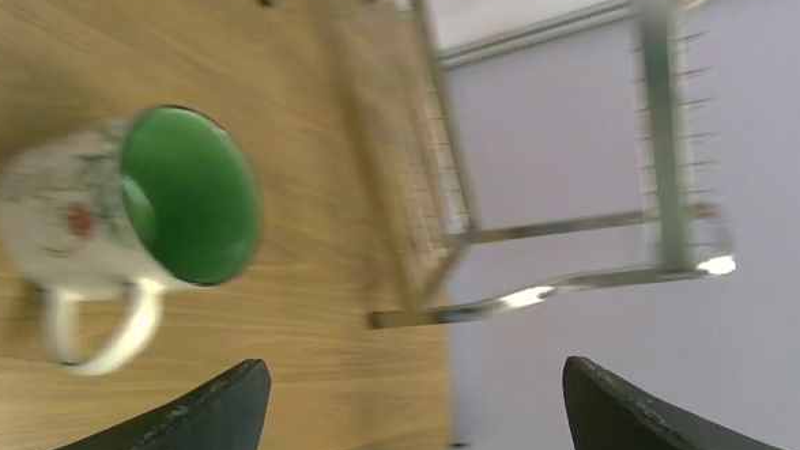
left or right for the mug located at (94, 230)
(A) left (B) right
(A) left
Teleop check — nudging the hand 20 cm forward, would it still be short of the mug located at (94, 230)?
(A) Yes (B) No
(B) No
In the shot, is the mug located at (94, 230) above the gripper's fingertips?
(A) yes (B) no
(A) yes
